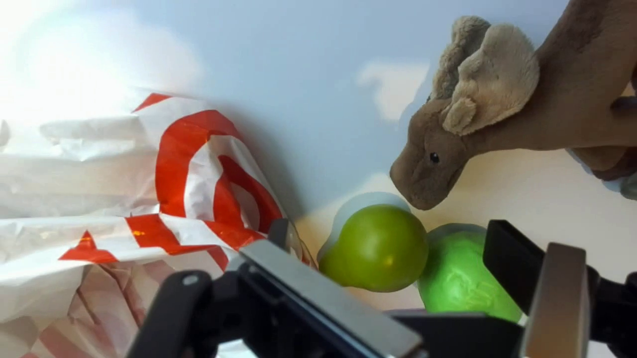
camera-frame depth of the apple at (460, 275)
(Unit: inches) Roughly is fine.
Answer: 9 inches, roughly.
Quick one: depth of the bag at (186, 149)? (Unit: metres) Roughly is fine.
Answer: Close to 0.23 metres.
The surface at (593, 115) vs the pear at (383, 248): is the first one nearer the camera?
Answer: yep
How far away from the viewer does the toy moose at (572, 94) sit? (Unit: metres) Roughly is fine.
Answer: Looks like 0.18 metres.
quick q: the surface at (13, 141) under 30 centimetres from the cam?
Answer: yep
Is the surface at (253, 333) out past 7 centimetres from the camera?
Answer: yep
